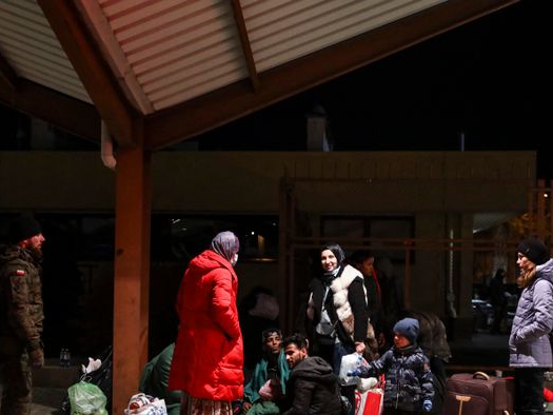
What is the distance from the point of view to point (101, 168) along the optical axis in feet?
54.6

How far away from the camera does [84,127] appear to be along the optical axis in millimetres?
8575

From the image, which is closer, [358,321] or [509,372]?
[358,321]

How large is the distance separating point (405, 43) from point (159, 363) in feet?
13.0

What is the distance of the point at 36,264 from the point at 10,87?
258 cm

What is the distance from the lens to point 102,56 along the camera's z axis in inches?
274

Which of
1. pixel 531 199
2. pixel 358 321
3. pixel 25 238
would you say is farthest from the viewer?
pixel 531 199

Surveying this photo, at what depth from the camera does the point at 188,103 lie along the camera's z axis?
855 cm

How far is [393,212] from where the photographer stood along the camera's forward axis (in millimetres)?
16314

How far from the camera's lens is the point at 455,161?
620 inches

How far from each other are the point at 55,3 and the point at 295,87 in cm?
317

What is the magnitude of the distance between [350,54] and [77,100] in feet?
9.39

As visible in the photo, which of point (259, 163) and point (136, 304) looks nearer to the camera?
point (136, 304)

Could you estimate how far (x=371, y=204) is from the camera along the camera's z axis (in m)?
16.2

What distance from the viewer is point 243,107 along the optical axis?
8.49 metres

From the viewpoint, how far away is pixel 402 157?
15913 millimetres

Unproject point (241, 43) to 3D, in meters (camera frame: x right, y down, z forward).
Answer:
(-0.32, -1.52, 7.68)

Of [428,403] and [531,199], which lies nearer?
[428,403]

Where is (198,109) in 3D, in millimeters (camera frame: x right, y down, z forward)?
(-802, -1014, 8534)

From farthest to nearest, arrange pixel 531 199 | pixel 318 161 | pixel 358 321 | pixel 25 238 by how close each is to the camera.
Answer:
pixel 318 161 → pixel 531 199 → pixel 358 321 → pixel 25 238

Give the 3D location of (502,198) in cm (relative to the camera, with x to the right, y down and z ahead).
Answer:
(437, -17, 1589)

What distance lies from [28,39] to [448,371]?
7187 millimetres

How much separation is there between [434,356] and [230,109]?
327cm
